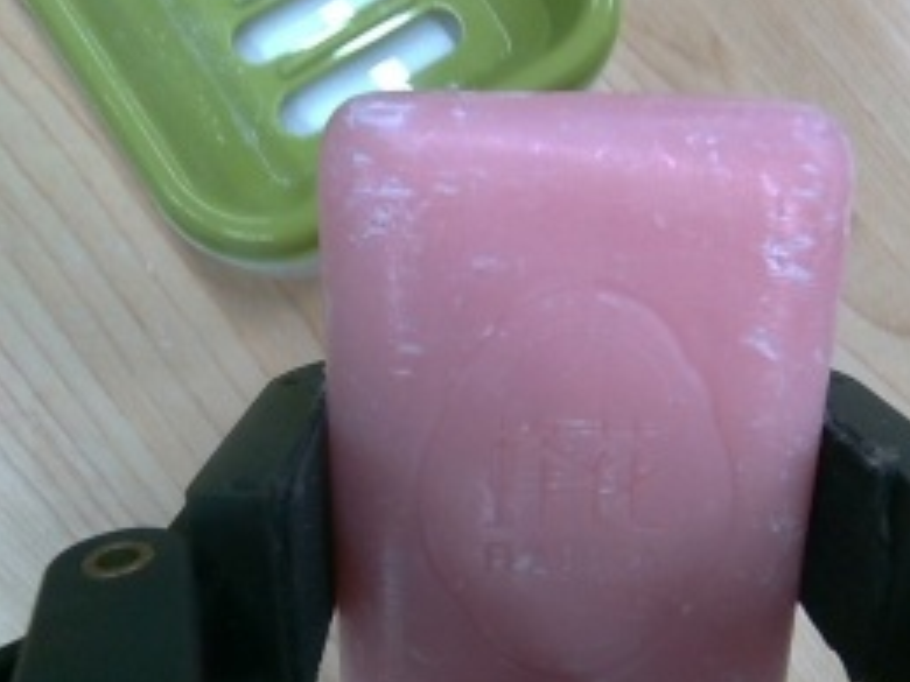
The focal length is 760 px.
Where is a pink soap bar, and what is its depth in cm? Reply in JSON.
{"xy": [582, 243], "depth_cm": 7.0}
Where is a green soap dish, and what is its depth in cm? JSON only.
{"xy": [218, 57], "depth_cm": 14.9}
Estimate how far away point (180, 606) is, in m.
0.062
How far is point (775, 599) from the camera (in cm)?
7.9
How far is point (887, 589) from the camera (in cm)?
7.3
